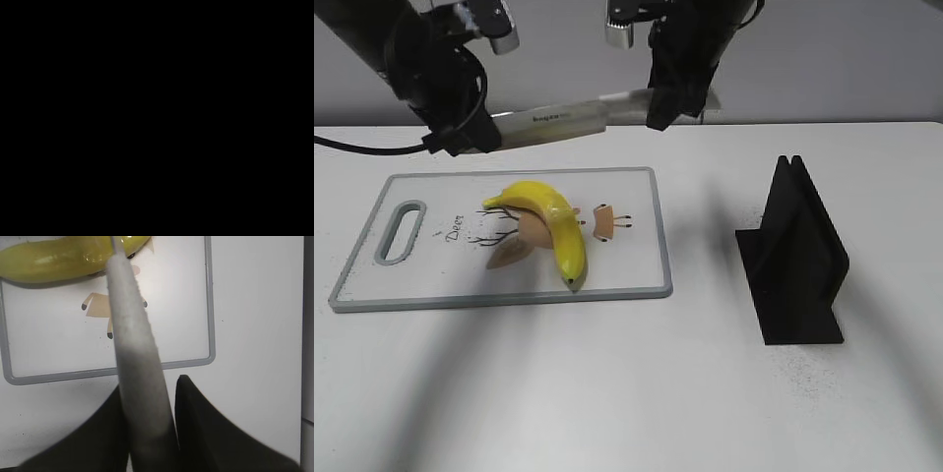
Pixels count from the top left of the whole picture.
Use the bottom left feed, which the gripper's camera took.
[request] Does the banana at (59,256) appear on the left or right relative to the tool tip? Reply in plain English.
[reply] Left, I think.
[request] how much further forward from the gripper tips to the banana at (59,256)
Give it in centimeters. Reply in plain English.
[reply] 12.7 cm forward.
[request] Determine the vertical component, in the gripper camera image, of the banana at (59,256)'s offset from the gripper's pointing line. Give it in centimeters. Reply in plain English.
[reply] Looks like 5.6 cm up.
